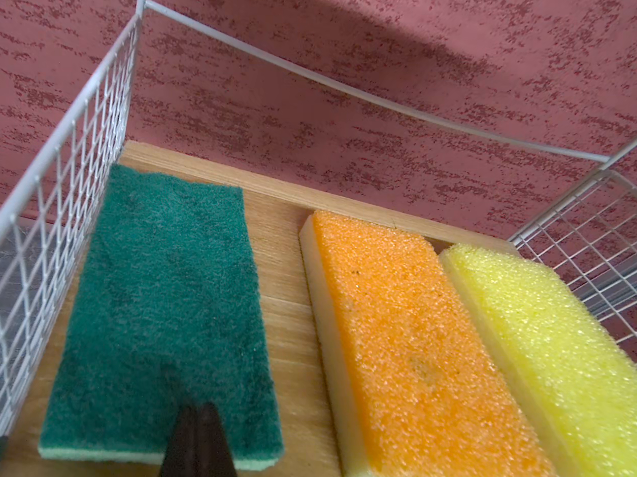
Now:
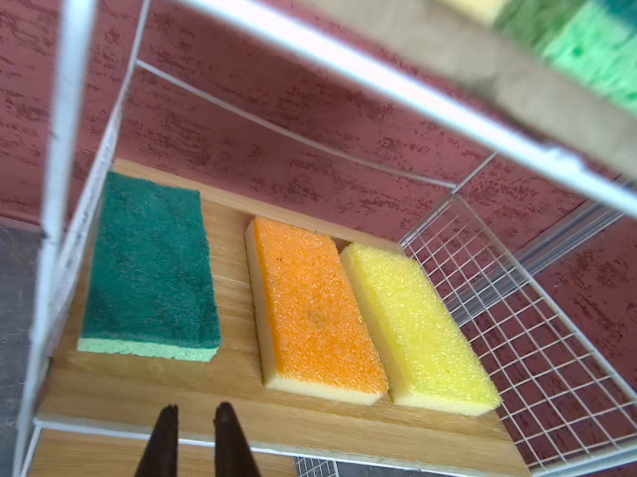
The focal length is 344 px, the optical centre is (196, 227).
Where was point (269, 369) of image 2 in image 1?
[352, 454]
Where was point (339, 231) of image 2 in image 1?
[429, 228]
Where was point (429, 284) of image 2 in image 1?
[577, 302]
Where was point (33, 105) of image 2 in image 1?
[45, 90]
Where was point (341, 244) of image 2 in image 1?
[438, 246]
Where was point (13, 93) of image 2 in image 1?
[23, 77]
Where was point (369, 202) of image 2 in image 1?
[448, 189]
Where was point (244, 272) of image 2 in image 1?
[301, 290]
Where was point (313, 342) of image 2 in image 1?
[424, 411]
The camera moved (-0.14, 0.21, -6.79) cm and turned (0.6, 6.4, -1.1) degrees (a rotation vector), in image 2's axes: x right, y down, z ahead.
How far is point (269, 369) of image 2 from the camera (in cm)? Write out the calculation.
Same point in image 1: (352, 454)
Lens distortion: small, but non-square pixels can throw off triangulation
Depth ≈ 18.9 cm
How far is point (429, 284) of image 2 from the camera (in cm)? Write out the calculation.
Same point in image 1: (577, 302)
Lens distortion: small
With the camera's turn undone = (577, 302) rotated by (-0.6, -6.4, 1.1) degrees = (500, 304)
Shift in x = 500 − 429 = 71 px
Pixels from centre = 500 − 196 = 304 px
Depth = (focal length × move right − pixels from centre × move ahead) ÷ shift = (344 × (-0.14) − 304 × (-6.79)) ÷ 71 = (-48.16 − (-2064.16)) ÷ 71 = 2016 ÷ 71 = 28.4 cm
